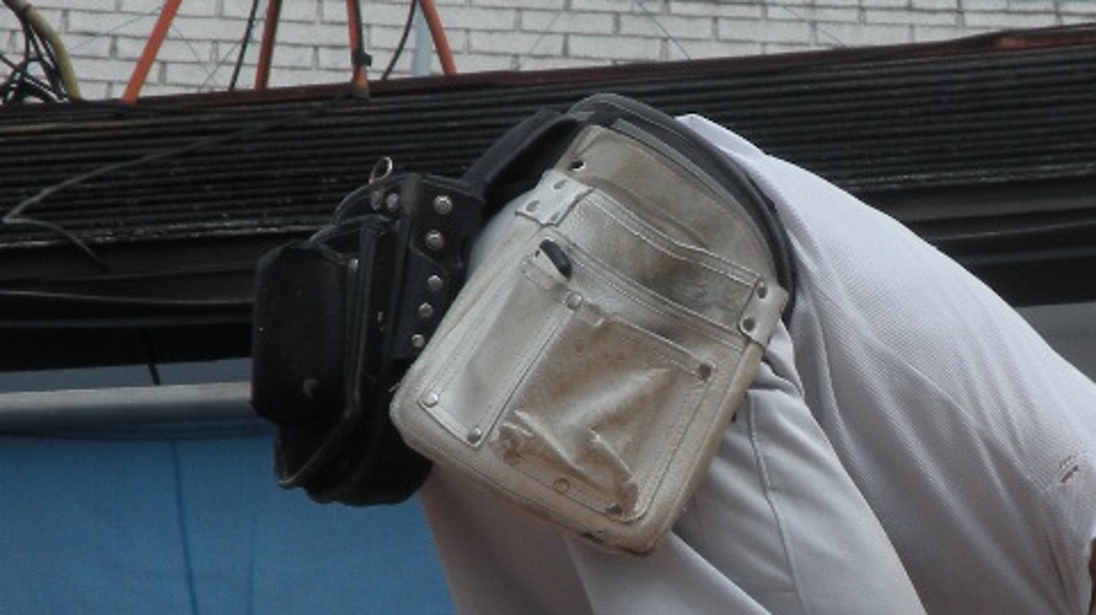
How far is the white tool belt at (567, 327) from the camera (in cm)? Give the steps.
Edge pixels: (704, 140), (509, 502)
True span ≈ 29.6 cm
Span in pixels = √((704 - 509)² + (502 - 140)²) = 411 px
Focal length ≈ 10420 px
Distance from the camera = focal length × true span / span in pixels = 10420 × 29.6 / 411 = 750.4 cm
